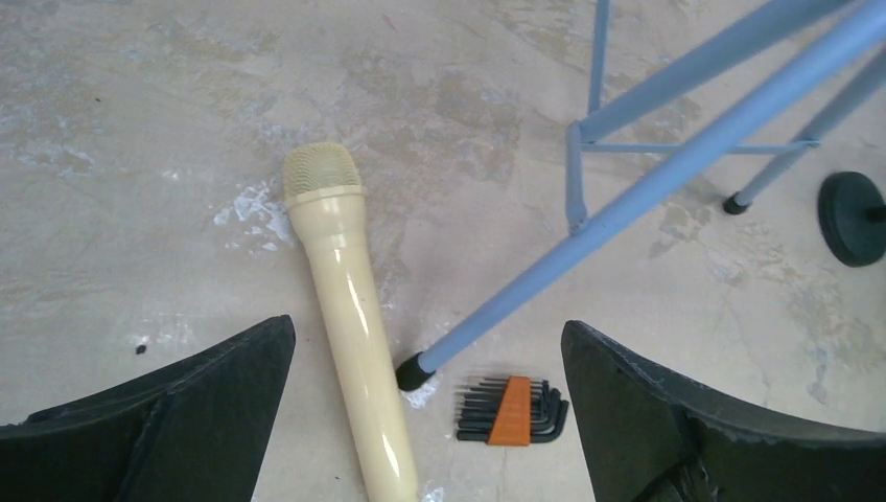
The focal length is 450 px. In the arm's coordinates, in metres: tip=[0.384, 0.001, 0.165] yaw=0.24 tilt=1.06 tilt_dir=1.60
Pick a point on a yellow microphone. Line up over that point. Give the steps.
Yellow microphone: pixel (321, 178)
Where the gripper would land: (361, 332)
Error right in the picture ≈ -0.028 m
Error up in the picture ≈ 0.082 m
Picture right, in the arm's axes = (cos(yaw), sin(yaw)) = (cos(0.24), sin(0.24)) = (0.971, 0.238)
Picture up, in the arm's axes = (-sin(yaw), cos(yaw)) = (-0.238, 0.971)
Move = error right × picture right + error up × picture up = -0.028 × (0.971, 0.238) + 0.082 × (-0.238, 0.971) = (-0.047, 0.073) m
Goal = tip + move = (0.384, 0.001) + (-0.047, 0.073) = (0.337, 0.074) m
Distance to move = √((-0.047)² + 0.073²) = 0.087 m
Lined up already (within 0.02 m)? 0.087 ≥ 0.02, so no
